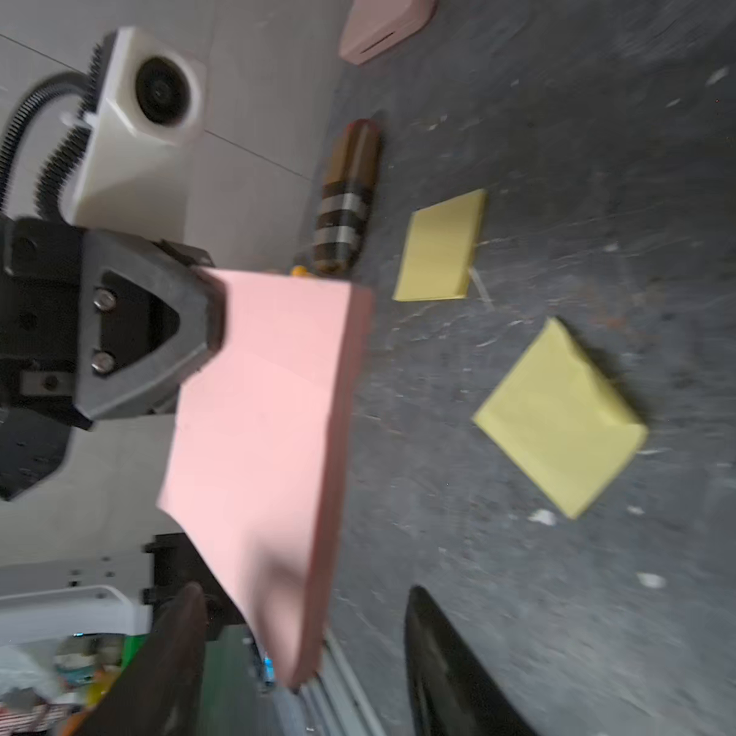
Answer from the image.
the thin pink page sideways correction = 1.5 cm to the left
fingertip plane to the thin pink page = 1.4 cm
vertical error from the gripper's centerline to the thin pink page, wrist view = 1.8 cm up
